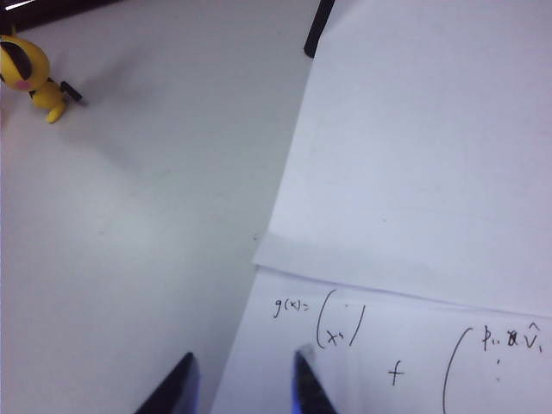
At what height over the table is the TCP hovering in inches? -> 1.9 in.
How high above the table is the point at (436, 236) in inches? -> 0.0 in.
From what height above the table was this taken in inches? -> 5.7 in.
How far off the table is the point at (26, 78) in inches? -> 1.2 in.
